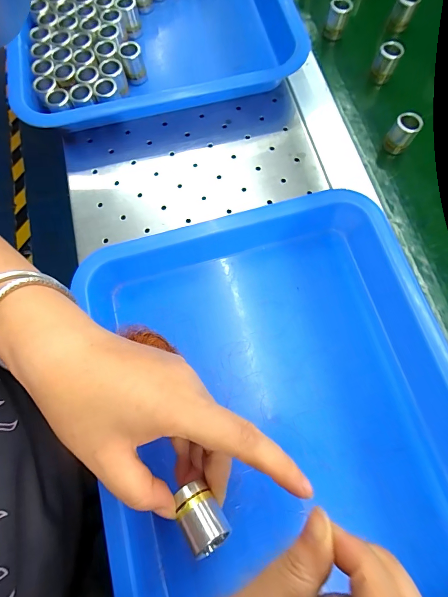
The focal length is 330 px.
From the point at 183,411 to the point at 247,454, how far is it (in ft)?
0.12

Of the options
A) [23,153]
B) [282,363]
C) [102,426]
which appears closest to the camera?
[102,426]

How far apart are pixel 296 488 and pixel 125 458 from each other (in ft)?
0.28

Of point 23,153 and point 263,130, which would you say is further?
point 23,153

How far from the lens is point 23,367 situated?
0.16 metres

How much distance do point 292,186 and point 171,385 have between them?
0.24 m

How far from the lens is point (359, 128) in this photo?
0.34m

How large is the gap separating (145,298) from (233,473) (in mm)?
154

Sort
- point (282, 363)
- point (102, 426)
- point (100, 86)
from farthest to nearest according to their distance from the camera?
point (100, 86)
point (282, 363)
point (102, 426)

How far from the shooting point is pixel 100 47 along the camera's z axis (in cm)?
32.6

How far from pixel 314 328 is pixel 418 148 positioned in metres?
0.23

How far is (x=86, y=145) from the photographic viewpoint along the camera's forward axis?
1.120 feet

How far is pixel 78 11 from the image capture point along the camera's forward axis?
1.134 ft

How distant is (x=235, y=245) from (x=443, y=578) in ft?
0.92

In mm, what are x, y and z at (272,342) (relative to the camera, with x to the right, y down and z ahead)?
(40, 37, 272)

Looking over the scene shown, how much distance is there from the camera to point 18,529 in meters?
0.19

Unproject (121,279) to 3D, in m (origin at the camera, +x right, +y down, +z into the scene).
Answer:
(-0.087, -0.016, 0.276)

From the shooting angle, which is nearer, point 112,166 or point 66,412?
point 66,412

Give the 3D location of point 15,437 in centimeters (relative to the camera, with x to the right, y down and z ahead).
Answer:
(-12.9, 8.7, 20.0)

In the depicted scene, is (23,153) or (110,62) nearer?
(110,62)

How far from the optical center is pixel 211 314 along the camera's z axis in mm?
279

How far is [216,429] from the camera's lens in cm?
15.2

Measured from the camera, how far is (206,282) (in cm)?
28.6
